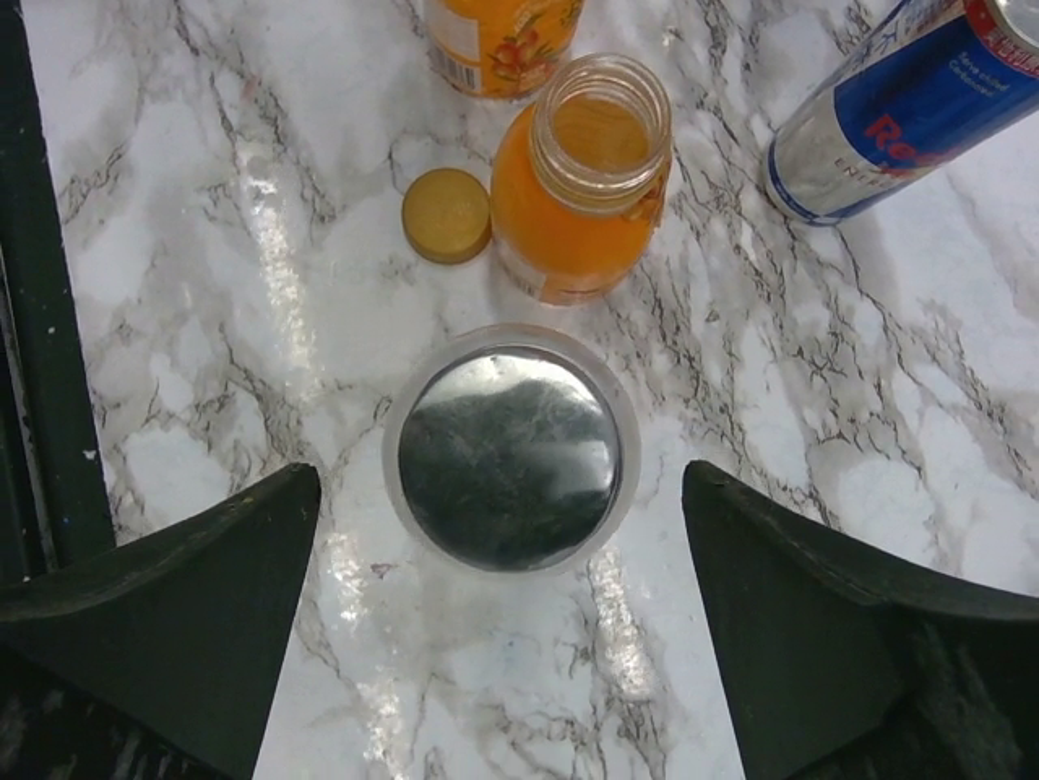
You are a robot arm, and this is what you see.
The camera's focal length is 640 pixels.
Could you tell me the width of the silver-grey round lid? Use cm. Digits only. 5.2
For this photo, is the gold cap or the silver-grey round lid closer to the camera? silver-grey round lid
